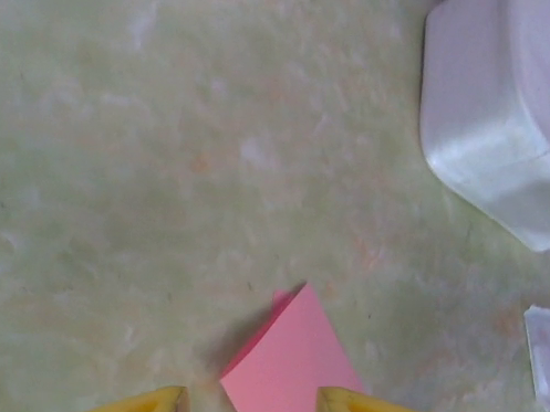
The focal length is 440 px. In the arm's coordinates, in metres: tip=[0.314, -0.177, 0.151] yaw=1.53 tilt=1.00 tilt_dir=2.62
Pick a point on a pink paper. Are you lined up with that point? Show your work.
Pink paper: pixel (294, 356)
Spot straight below the gripper: (82, 385)
Error right in the picture ≈ 0.124 m
Error up in the picture ≈ 0.020 m
Picture right, in the arm's axes = (cos(yaw), sin(yaw)) = (cos(1.53), sin(1.53)) = (0.041, 0.999)
Picture up, in the arm's axes = (-sin(yaw), cos(yaw)) = (-0.999, 0.041)
Move = error right × picture right + error up × picture up = 0.124 × (0.041, 0.999) + 0.020 × (-0.999, 0.041) = (-0.015, 0.125) m
Goal = tip + move = (0.314, -0.177) + (-0.015, 0.125) = (0.299, -0.052) m
Length of the move = √((-0.015)² + 0.125²) = 0.126 m
Lined up (within 0.02 m)? 0.126 ≥ 0.02, so no
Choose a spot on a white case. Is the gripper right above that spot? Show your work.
White case: pixel (510, 93)
Spot straight below the gripper: (82, 385)
Error right in the picture ≈ 0.277 m
Error up in the picture ≈ 0.227 m
Picture right, in the arm's axes = (cos(yaw), sin(yaw)) = (cos(1.53), sin(1.53)) = (0.041, 0.999)
Picture up, in the arm's axes = (-sin(yaw), cos(yaw)) = (-0.999, 0.041)
Move = error right × picture right + error up × picture up = 0.277 × (0.041, 0.999) + 0.227 × (-0.999, 0.041) = (-0.215, 0.286) m
Goal = tip + move = (0.314, -0.177) + (-0.215, 0.286) = (0.099, 0.109) m
Length of the move = √((-0.215)² + 0.286²) = 0.358 m
Lined up (within 0.02 m)? 0.358 ≥ 0.02, so no
